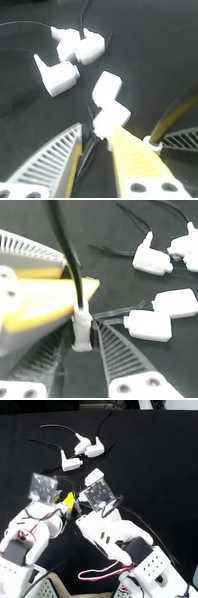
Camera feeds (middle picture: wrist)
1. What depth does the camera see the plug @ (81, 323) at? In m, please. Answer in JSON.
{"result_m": 0.116}
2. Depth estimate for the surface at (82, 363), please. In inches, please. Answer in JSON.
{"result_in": 9.2}
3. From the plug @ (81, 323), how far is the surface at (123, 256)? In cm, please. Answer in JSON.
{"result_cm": 22.1}
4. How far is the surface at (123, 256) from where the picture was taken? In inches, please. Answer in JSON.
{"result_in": 12.3}
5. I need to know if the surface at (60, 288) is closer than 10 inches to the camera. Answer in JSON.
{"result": true}
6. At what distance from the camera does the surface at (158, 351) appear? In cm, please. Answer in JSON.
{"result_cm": 23.8}
